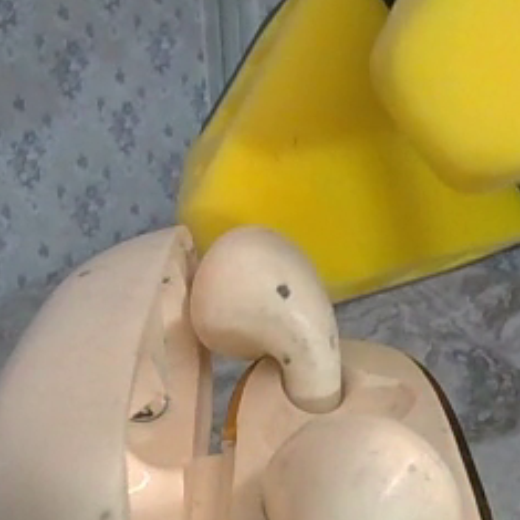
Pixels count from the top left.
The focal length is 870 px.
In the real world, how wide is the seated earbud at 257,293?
11 millimeters
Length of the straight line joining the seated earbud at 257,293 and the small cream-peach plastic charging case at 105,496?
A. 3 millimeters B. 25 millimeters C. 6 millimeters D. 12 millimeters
B. 25 millimeters
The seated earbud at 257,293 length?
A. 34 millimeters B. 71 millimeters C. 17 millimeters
C. 17 millimeters
